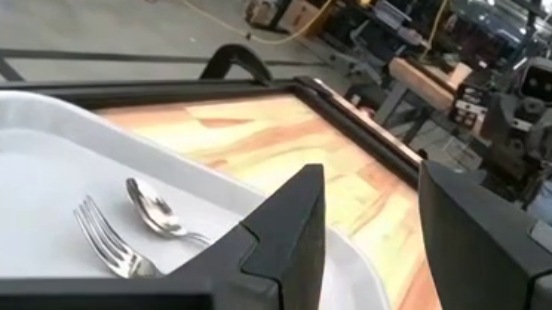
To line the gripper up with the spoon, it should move 14.2 centimetres to the left and 15.0 centimetres down.
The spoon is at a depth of 36.6 centimetres.
